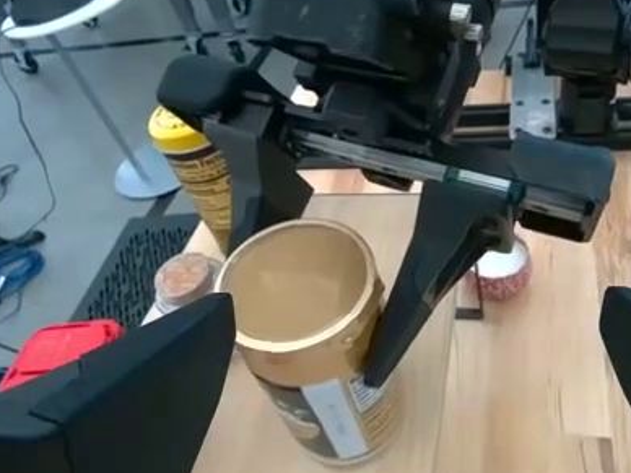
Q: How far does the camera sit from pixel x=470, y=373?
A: 0.418 meters
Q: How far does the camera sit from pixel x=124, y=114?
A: 2.457 meters
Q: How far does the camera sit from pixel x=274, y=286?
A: 0.198 meters
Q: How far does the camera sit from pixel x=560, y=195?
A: 0.159 meters
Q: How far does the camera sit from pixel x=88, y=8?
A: 1.575 meters
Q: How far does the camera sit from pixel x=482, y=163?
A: 0.182 meters
